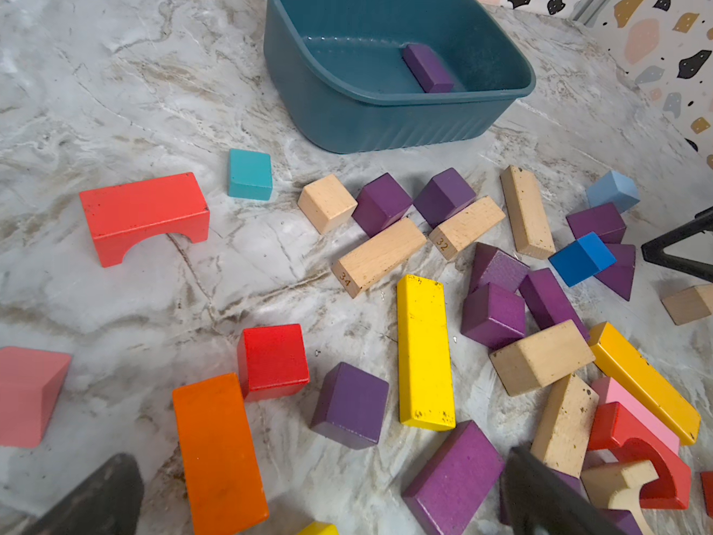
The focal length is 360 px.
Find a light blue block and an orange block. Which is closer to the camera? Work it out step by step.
Light blue block: at (247, 164), depth ≈ 24.2 cm
Orange block: at (218, 456), depth ≈ 15.2 cm
Comparison: 15.2 < 24.2
Closer to the camera: orange block
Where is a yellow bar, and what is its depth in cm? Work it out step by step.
Location: (427, 387)
Edge pixels: (398, 353), (448, 352)
Span in the image = sqrt((448 - 398)^2 + (353 - 352)^2) = 50 px
True span ≈ 3.2 cm
Depth = focal length * true span / span in the image = 360 * 3.2 / 50 = 23.0 cm
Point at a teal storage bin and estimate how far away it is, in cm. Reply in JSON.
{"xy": [348, 12], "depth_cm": 35.5}
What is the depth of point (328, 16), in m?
0.349
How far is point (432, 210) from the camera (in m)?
0.281
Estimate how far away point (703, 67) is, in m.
0.548
